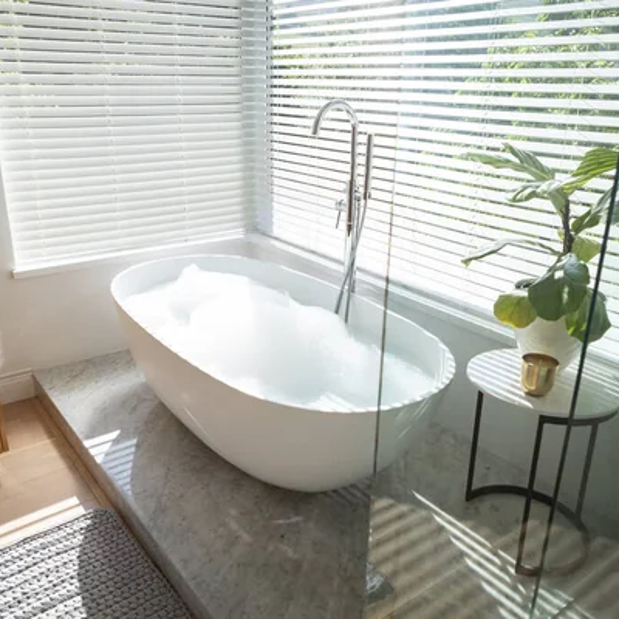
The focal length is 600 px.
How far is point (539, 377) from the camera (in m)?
1.64
